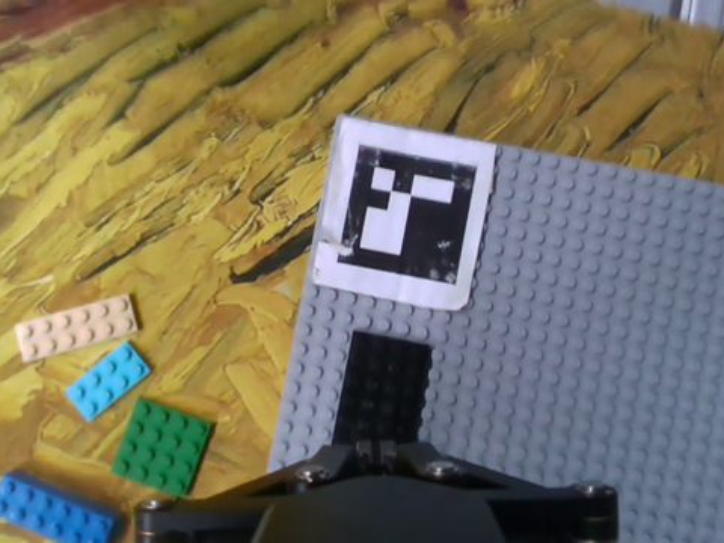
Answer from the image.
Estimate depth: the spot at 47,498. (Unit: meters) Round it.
0.28 m
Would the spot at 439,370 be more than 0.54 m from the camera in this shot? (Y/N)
N
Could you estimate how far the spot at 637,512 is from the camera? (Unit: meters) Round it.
0.27 m
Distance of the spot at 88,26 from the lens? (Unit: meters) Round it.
0.29 m
